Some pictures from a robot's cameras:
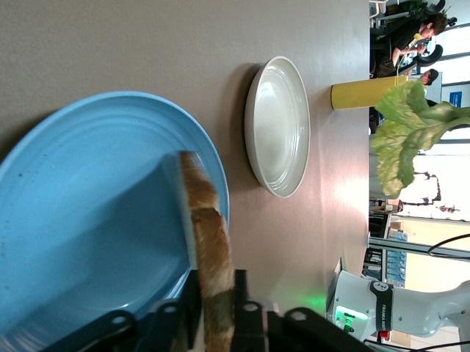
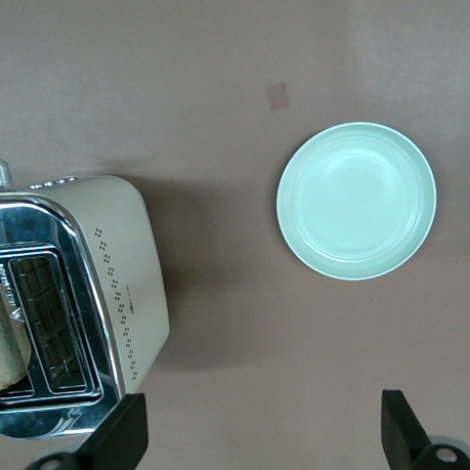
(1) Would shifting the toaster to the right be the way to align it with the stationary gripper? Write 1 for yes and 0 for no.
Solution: 1
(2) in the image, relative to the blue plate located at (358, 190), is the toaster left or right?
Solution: Left.
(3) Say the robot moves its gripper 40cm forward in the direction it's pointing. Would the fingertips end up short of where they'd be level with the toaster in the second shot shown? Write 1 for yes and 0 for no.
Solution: 0
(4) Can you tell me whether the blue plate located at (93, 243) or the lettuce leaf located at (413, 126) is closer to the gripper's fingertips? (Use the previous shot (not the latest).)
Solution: The blue plate.
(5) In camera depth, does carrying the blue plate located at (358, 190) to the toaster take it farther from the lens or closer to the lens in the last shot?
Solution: Closer.
